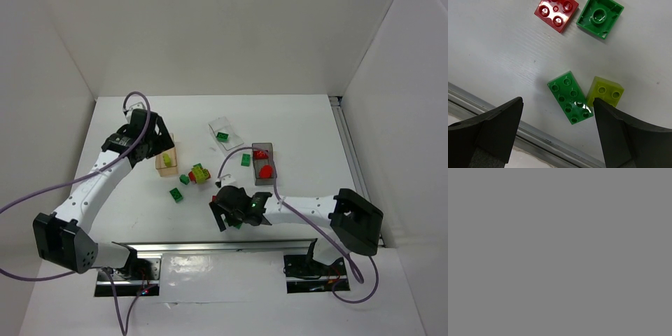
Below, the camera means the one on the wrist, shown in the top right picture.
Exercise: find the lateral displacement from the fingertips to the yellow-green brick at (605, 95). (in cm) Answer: right 5.2 cm
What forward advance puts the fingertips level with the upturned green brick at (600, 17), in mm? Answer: 50 mm
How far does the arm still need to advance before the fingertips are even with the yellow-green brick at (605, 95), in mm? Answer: 6 mm
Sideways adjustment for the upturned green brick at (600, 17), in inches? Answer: right 1.6 in
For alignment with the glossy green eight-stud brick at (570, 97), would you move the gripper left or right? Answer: right
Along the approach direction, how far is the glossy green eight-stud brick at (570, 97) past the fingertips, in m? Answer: 0.013 m
